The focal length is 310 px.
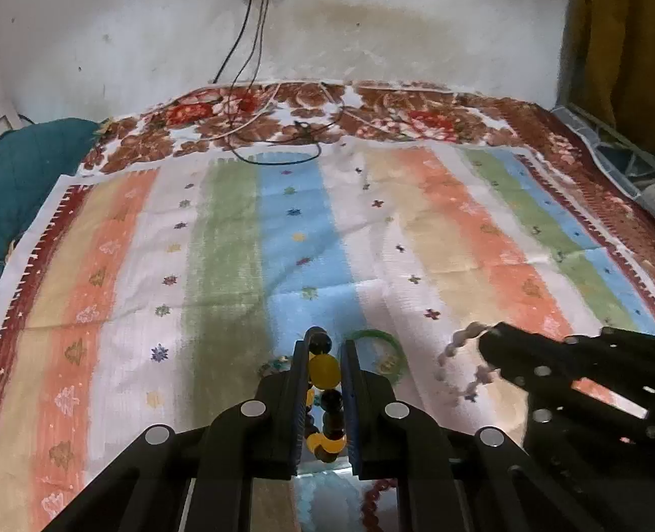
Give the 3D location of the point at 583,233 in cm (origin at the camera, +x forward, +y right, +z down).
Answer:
(52.9, 58.7, -8.1)

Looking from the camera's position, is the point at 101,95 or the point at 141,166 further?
the point at 101,95

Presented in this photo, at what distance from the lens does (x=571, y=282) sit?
41.6 centimetres

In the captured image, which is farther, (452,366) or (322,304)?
(322,304)

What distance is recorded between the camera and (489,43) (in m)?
0.763

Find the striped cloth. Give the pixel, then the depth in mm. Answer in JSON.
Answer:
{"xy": [228, 266], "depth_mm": 408}

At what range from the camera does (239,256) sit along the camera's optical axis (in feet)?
1.379

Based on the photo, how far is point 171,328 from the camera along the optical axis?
1.088 ft

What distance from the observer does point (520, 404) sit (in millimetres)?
274

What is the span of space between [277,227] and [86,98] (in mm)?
858

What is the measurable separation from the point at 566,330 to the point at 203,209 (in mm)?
610

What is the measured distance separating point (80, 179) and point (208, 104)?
414mm

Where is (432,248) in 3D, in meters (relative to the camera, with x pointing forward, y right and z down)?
(0.446, 0.157, -0.026)

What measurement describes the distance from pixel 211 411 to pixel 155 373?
0.267ft

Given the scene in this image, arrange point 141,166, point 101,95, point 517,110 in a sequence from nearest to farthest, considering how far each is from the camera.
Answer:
point 141,166, point 101,95, point 517,110

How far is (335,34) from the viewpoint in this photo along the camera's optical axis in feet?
2.369

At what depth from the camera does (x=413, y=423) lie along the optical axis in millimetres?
69

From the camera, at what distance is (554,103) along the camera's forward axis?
0.933 m
